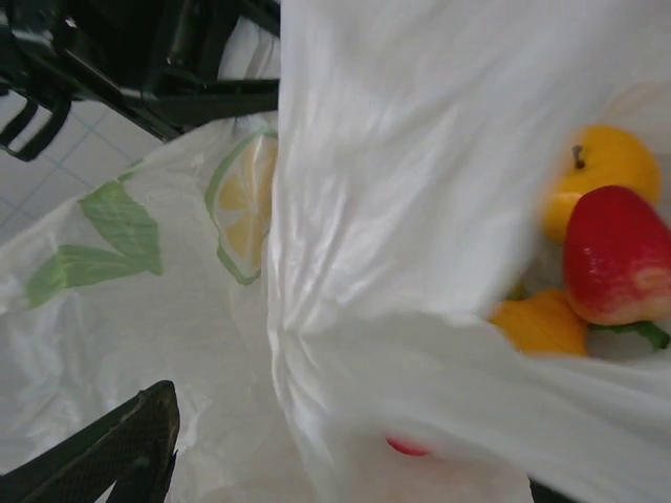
Which direction, right or left, takes the gripper closer to the red fruit located at (619, 241)? Right
Which direction, right or left, takes the gripper closer to the orange fruit located at (606, 156)? Right
In the frame, which way do you look from the orange fruit located at (606, 156) to find the red fruit located at (619, 241): down or up? Down
